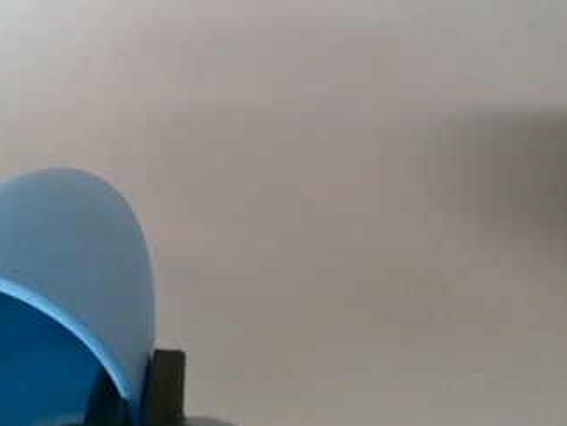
- I'd like the distance from the camera to the spot at pixel (235, 315). Use cm.
- 54.5 cm
- Please determine how far apart the spot at pixel (235, 315) and the spot at pixel (349, 108) are. Use cm.
- 21.2 cm
- How far does the camera sit from the spot at pixel (270, 164) (cm)?
- 46.5 cm
- Checking: how far is the spot at pixel (270, 164) from the spot at pixel (353, 152) (cm)?
- 6.8 cm
- Is the spot at pixel (349, 108) at a shallower depth than the spot at pixel (6, 268)? Yes or no?
- no
